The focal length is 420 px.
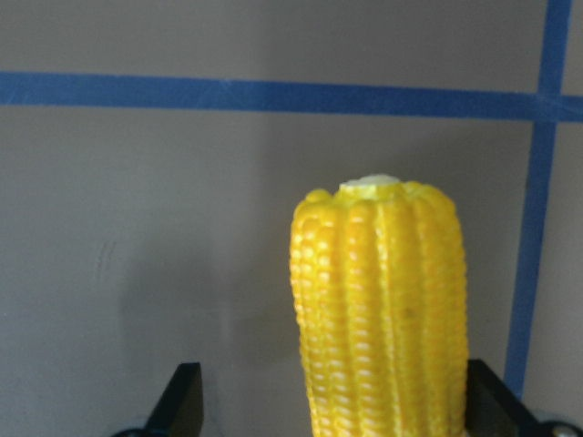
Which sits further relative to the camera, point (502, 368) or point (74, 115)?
point (502, 368)

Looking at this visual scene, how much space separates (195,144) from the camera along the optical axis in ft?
0.46

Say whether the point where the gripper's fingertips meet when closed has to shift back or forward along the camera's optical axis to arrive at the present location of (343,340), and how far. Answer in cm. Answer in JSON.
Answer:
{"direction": "back", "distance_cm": 4.2}

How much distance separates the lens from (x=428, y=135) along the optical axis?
0.493 ft

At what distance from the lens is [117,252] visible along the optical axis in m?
0.14

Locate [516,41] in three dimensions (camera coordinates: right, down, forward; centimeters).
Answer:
(7.8, -6.3, 14.9)

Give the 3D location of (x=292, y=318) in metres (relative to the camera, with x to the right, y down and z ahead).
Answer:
(-0.001, 0.037, 0.156)

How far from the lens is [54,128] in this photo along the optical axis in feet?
0.43

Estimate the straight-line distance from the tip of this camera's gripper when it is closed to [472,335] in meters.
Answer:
0.06

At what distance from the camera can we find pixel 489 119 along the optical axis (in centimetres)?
15.3

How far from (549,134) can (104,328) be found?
0.18 meters

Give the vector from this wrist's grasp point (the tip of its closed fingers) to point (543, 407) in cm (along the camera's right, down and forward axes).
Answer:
(9.6, 2.4, 2.1)

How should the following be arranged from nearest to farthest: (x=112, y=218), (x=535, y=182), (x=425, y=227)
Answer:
1. (x=425, y=227)
2. (x=112, y=218)
3. (x=535, y=182)

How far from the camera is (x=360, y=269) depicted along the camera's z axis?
0.11 metres

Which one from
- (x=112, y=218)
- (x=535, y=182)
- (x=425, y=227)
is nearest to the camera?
(x=425, y=227)

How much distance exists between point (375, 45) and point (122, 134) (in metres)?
0.09

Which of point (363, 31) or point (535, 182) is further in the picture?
point (535, 182)

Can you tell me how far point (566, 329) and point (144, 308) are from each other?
0.555ft

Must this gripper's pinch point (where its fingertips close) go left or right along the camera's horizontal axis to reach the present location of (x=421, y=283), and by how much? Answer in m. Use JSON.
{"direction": "right", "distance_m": 0.022}

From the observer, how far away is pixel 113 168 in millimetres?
137

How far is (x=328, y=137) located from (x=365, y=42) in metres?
0.03

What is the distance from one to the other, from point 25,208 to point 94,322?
4.4cm

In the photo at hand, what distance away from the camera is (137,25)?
5.11 inches

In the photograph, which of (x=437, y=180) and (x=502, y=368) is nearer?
(x=437, y=180)

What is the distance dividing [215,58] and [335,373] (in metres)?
0.10

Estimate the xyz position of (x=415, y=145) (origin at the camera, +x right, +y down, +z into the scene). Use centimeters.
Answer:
(4.3, -2.6, 15.0)

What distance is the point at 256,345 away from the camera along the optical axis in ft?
0.51
